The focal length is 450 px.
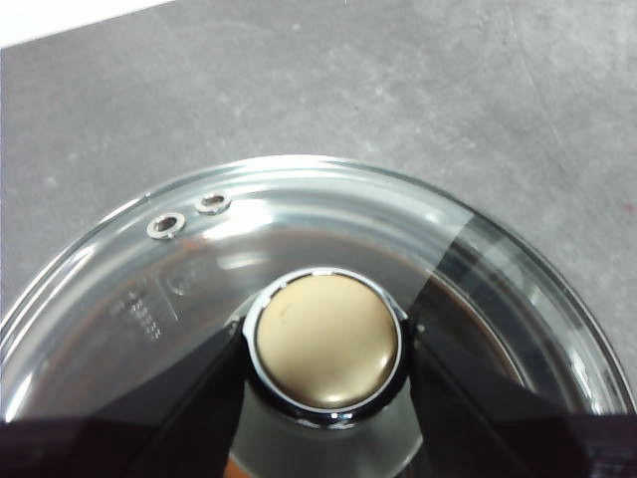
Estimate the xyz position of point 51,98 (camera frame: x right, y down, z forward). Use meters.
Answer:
(-0.277, -0.143, 0.458)

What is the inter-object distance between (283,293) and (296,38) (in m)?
0.49

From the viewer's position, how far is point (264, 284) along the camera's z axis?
191 millimetres

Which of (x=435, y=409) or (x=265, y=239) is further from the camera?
(x=265, y=239)

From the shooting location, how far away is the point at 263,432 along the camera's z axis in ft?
0.39

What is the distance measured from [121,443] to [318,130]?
41.2 centimetres

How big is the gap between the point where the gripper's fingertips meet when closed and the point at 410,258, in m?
0.08

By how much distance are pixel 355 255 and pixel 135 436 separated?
5.51 inches

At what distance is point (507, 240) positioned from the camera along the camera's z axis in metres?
0.20

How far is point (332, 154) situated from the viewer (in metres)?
0.43

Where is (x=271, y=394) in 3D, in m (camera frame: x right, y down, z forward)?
(-0.013, 0.036, 0.106)

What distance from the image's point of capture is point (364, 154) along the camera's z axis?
0.43 meters

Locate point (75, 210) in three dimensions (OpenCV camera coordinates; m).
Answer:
(-0.211, -0.024, 0.382)

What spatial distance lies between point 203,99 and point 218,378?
42.4 centimetres

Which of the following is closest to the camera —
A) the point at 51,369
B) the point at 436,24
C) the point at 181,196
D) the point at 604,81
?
the point at 51,369

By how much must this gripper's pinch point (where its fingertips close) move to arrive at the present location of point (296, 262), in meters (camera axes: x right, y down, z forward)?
(-0.013, -0.017, 0.062)

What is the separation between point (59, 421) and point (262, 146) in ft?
1.29

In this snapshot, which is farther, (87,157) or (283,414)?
(87,157)

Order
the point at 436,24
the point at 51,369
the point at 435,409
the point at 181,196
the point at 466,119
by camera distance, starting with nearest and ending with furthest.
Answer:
1. the point at 435,409
2. the point at 51,369
3. the point at 181,196
4. the point at 466,119
5. the point at 436,24

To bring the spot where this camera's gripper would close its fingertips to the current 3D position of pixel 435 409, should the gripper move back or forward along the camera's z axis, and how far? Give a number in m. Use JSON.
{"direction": "back", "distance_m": 0.034}

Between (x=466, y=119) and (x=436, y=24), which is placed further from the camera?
(x=436, y=24)

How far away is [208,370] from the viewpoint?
96mm

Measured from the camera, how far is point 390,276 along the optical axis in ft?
0.64

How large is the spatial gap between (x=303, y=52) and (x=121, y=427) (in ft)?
1.70

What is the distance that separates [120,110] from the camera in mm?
453

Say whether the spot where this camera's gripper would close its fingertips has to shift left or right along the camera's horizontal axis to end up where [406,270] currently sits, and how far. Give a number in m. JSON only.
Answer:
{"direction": "right", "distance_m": 0.035}

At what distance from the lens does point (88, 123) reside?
440 millimetres
